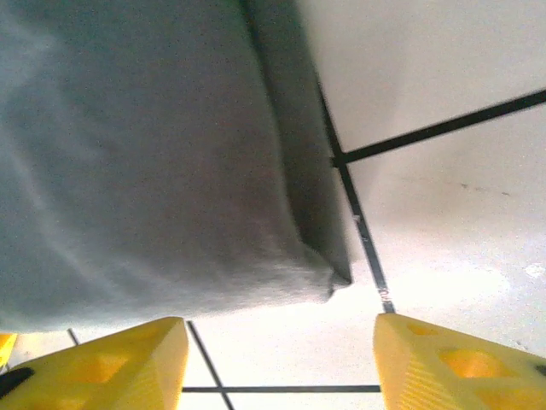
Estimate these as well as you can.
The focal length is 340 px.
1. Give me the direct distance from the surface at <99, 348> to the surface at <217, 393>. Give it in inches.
about 5.3 in
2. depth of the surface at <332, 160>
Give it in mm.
about 119 mm
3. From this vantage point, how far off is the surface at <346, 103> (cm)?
about 11.1 cm
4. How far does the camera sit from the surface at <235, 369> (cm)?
about 17.2 cm
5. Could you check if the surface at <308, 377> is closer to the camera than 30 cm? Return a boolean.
true
